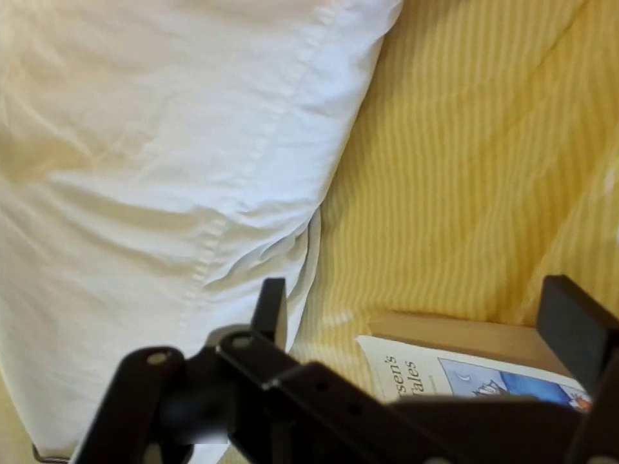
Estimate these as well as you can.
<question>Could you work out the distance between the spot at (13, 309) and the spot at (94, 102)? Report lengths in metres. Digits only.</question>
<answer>0.189</answer>
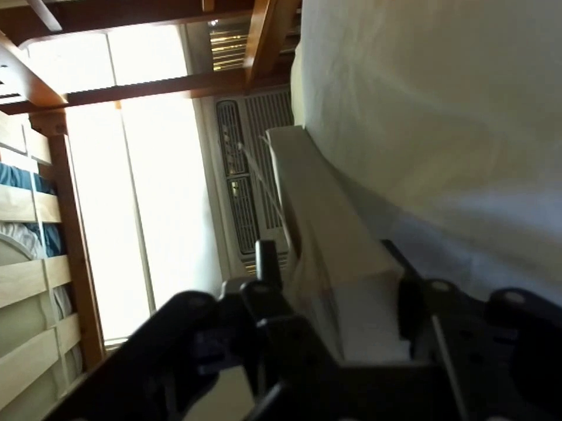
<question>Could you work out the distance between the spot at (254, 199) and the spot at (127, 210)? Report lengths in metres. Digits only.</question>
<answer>0.392</answer>
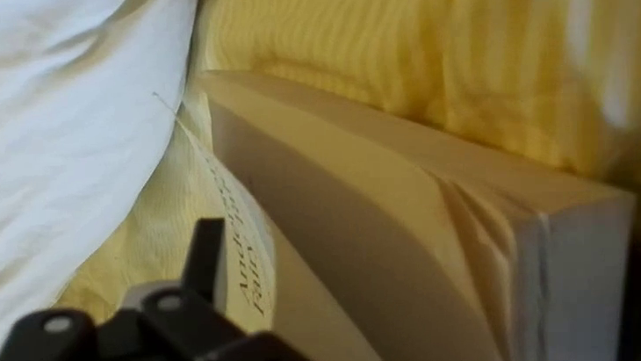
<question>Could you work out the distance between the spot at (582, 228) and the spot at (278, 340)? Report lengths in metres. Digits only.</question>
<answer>0.059</answer>
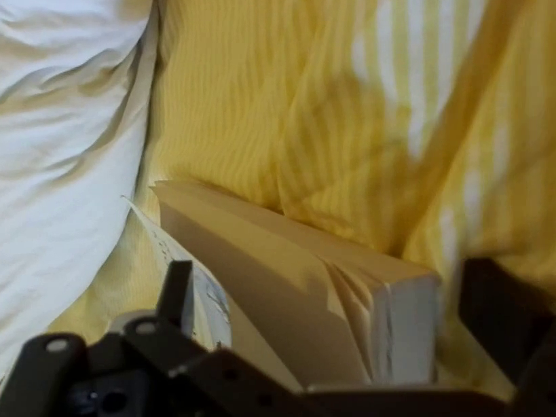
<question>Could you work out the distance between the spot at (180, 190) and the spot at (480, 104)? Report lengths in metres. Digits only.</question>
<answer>0.172</answer>
